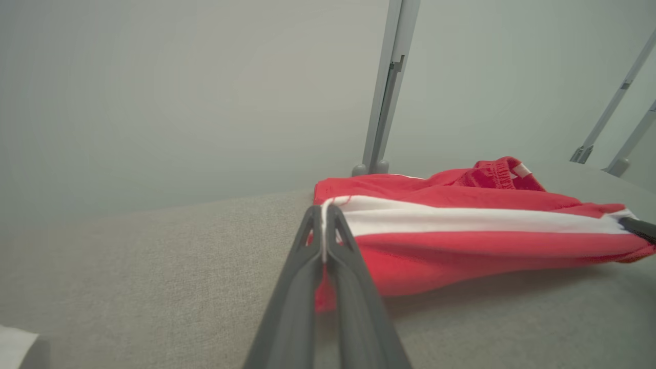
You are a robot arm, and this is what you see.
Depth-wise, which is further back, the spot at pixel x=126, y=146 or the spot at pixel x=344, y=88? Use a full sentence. Comparing the spot at pixel x=344, y=88 and the spot at pixel x=126, y=146, the more distant object is the spot at pixel x=344, y=88.
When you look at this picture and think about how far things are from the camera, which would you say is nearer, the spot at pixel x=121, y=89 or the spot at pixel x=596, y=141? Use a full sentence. Looking at the spot at pixel x=121, y=89 and the spot at pixel x=596, y=141, what sits nearer the lens is the spot at pixel x=121, y=89.
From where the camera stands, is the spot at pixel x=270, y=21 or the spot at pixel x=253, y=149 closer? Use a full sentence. Comparing the spot at pixel x=270, y=21 and the spot at pixel x=253, y=149, the smaller distance from the camera belongs to the spot at pixel x=270, y=21.
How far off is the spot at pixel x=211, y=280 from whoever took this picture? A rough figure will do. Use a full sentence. The image puts the spot at pixel x=211, y=280 at a depth of 204 millimeters.
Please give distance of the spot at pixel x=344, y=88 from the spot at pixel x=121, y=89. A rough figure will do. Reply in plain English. Straight-line distance, the spot at pixel x=344, y=88 to the spot at pixel x=121, y=89: 411 millimeters.
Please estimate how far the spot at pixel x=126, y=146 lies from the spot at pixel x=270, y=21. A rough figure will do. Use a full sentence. Between the spot at pixel x=126, y=146 and the spot at pixel x=270, y=21, the distance is 348 millimeters.
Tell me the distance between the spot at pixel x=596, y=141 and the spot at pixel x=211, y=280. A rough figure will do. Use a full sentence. As the crow flies, the spot at pixel x=596, y=141 to the spot at pixel x=211, y=280 is 1465 millimeters.
